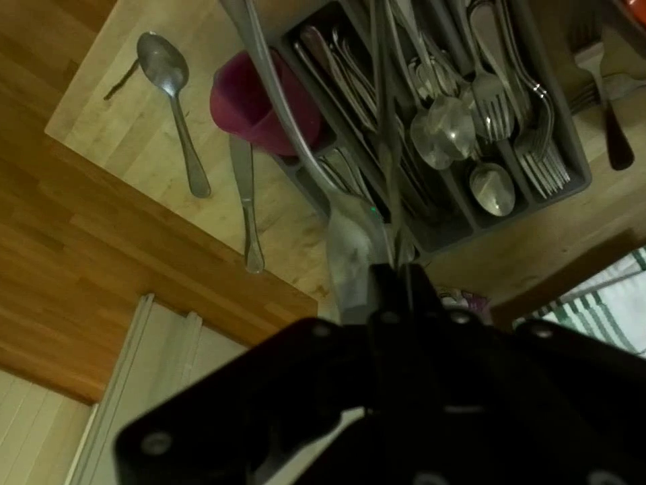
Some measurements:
Which has the larger depth value, the cutlery tray at 447,236 or the point at 291,450?
The cutlery tray at 447,236.
Which lies at the greater depth: the point at 112,255 or the point at 66,360?
The point at 66,360.
Camera distance of the point at 543,51?
0.43 meters.
closer to camera: the point at 112,41 or the point at 7,299?
The point at 112,41.
